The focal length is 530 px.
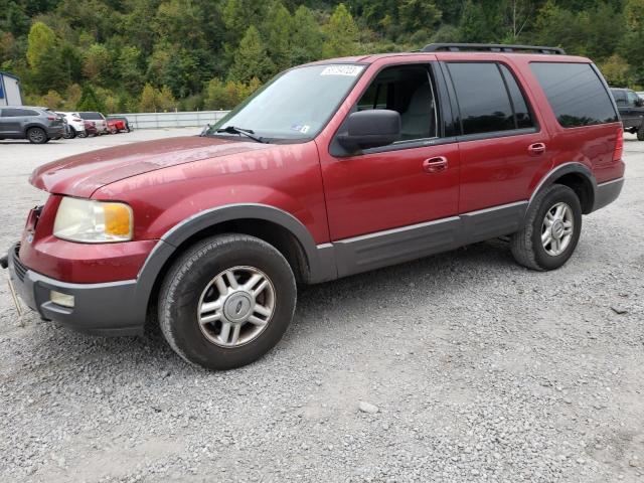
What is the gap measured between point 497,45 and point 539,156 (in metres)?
1.02

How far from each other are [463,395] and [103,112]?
47.4 metres

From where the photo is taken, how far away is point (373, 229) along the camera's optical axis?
3500 mm

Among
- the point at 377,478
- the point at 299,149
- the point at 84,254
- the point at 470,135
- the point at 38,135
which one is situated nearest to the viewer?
the point at 377,478

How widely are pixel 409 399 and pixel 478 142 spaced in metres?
2.07

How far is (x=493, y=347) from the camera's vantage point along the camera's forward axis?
3.30 meters

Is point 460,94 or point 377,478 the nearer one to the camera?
point 377,478

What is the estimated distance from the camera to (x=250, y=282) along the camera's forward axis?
9.92 ft

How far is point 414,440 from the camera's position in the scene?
2.45 m

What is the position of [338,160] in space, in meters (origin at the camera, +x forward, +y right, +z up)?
(3.28, 0.10, 0.50)

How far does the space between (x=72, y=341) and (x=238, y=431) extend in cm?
150

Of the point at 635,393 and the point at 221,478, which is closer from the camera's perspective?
the point at 221,478

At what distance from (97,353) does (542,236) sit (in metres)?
3.57

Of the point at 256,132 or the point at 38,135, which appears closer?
the point at 256,132

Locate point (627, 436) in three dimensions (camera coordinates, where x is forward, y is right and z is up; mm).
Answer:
(2455, 1406, -896)

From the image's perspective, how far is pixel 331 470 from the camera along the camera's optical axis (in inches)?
89.4

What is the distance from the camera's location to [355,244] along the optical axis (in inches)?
135

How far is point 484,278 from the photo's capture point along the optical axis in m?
4.52

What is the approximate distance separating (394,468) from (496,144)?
8.70ft

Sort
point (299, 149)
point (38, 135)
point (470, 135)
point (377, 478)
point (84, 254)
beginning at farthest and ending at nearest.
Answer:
point (38, 135) → point (470, 135) → point (299, 149) → point (84, 254) → point (377, 478)

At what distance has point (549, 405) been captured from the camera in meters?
2.70

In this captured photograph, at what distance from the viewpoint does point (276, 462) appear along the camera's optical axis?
2.33m

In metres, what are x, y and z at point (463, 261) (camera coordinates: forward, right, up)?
(4.98, 1.32, -0.18)
